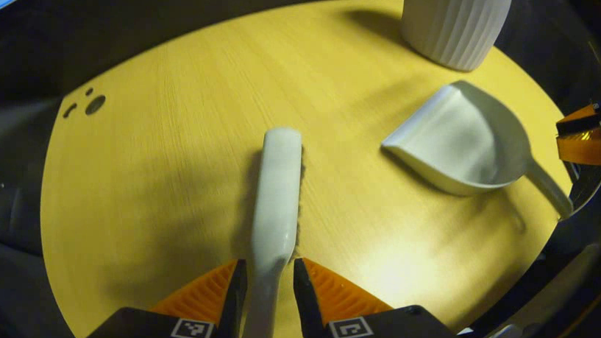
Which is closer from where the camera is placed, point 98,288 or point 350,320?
point 350,320

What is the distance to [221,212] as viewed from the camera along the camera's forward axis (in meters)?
0.23

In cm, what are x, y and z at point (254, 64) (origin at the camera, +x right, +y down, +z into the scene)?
(-6.3, -17.5, 31.1)

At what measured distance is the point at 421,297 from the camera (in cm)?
17.7

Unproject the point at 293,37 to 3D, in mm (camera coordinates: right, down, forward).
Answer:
(-2, -248, 337)

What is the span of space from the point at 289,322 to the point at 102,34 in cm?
52.6

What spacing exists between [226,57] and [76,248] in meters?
0.41

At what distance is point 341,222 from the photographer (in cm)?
21.7

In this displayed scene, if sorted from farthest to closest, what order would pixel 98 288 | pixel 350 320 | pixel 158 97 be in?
pixel 158 97, pixel 98 288, pixel 350 320

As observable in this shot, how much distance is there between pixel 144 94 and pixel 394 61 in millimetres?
405

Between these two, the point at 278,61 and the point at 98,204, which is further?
the point at 278,61

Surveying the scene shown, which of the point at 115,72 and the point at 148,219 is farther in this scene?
the point at 115,72

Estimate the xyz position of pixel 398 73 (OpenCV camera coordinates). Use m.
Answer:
(0.152, -0.156, 0.304)

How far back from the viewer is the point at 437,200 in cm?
22.1

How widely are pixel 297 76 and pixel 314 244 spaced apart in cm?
24.3

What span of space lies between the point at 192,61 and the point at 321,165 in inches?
11.24

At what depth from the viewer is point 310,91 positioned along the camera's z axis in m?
0.29

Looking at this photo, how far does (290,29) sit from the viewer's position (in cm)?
34.7

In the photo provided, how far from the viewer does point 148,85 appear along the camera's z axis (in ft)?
1.00

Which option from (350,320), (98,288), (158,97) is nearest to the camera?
(350,320)

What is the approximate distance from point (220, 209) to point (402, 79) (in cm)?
31.1

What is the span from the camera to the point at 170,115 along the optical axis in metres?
0.28

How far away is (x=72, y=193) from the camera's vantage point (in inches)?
9.05
